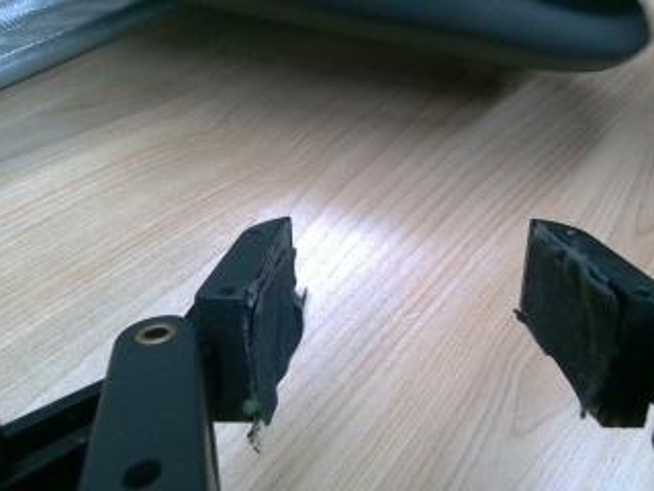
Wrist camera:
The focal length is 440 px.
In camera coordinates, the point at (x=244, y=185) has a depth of 7.5in.
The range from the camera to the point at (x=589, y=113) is 9.8in.
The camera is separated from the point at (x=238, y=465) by 5.5in.
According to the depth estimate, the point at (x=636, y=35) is 7.6in from the camera.
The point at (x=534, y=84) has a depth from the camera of 10.0in.
